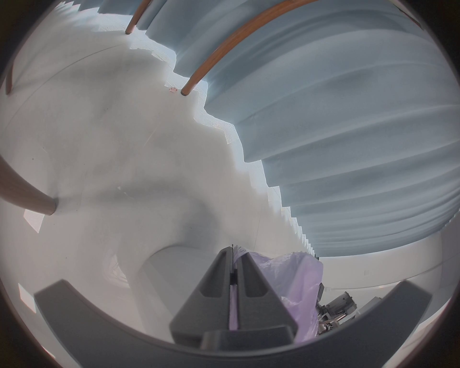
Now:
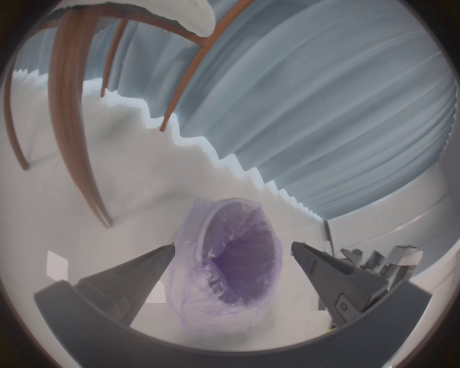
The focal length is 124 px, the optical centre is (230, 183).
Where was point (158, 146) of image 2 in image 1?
[170, 113]
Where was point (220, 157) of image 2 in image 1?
[246, 159]
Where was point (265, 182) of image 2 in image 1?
[283, 205]
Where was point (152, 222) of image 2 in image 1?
[120, 225]
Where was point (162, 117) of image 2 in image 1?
[190, 77]
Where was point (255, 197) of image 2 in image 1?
[267, 219]
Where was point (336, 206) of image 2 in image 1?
[335, 247]
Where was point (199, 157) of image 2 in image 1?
[220, 148]
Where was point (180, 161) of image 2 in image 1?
[193, 144]
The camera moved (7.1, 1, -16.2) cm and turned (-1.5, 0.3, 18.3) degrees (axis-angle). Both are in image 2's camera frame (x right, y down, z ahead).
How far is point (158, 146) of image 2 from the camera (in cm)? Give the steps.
Same point in image 1: (170, 113)
Lens distortion: too large to triangulate
Depth by eye ≈ 44.6 cm
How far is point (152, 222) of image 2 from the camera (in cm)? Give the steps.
Same point in image 1: (120, 225)
Lens distortion: too large to triangulate
Depth by eye ≈ 33.5 cm
